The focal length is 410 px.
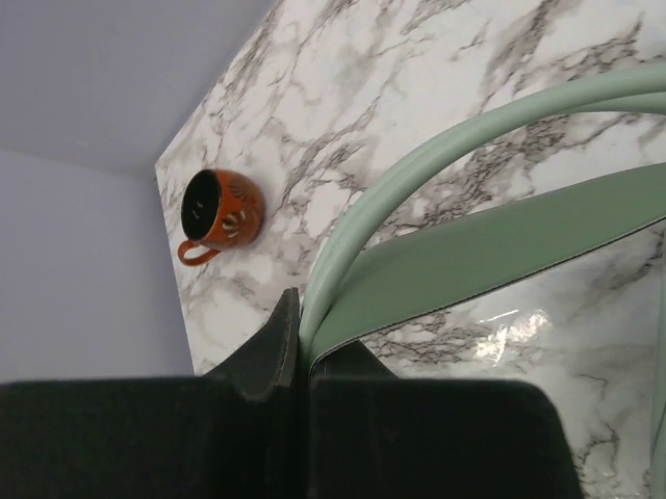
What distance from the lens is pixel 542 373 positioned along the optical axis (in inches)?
9.52

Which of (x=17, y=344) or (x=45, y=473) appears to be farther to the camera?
(x=17, y=344)

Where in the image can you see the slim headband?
(416, 177)

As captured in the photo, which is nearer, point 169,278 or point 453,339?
point 453,339

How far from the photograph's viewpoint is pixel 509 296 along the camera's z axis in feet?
0.847

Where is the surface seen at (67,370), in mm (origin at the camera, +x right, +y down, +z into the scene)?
(-287, 124, 431)

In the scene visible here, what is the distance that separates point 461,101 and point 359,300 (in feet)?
0.789

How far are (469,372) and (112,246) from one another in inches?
18.89

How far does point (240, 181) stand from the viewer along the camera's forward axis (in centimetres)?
39.9

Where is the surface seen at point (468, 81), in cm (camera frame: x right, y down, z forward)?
(9.5, -12.3, 28.8)

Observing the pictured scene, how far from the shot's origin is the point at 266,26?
0.451m

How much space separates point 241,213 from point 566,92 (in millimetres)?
330

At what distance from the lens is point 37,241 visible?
477 millimetres

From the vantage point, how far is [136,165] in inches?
23.80

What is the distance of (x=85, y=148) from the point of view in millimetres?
545

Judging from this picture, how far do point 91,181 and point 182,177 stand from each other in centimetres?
13.9

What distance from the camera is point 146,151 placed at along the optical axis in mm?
586

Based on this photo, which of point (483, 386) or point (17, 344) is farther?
point (17, 344)
